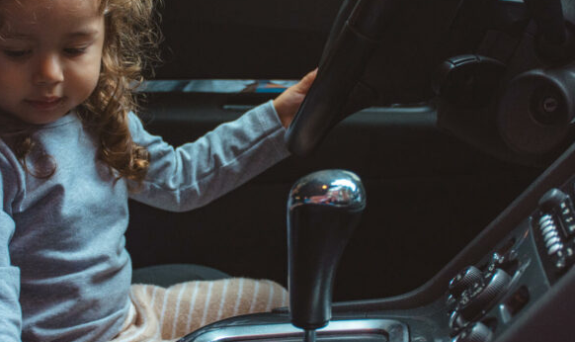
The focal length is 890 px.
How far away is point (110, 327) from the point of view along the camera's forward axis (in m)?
1.15

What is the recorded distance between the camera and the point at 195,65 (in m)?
1.59

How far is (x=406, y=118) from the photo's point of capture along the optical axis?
1.58 meters

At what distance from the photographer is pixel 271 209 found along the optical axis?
157cm

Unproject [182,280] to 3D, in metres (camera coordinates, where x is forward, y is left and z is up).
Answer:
(1.36, 0.16, -0.17)

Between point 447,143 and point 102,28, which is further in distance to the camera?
point 447,143

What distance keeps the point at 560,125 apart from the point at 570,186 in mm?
77

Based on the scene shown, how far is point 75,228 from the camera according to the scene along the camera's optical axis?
110 centimetres

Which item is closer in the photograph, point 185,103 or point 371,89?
point 371,89

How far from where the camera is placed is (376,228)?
159 cm

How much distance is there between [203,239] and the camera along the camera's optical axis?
1.55 metres

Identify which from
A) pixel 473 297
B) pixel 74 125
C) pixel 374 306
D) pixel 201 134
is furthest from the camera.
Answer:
pixel 201 134

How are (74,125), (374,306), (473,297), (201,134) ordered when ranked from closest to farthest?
(473,297) < (374,306) < (74,125) < (201,134)

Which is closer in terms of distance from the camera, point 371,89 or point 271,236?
point 371,89

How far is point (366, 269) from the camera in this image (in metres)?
1.59

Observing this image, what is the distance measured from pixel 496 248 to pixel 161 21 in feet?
2.69

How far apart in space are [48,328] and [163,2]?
641mm

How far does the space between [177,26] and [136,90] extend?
232 millimetres

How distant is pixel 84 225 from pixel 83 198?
0.11 ft

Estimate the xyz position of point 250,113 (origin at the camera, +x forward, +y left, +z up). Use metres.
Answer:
(1.26, 0.05, 0.08)

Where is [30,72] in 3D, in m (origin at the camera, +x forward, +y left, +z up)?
(0.99, 0.29, 0.11)

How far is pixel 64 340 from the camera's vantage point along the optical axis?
1.09 meters

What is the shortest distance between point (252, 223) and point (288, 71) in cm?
28
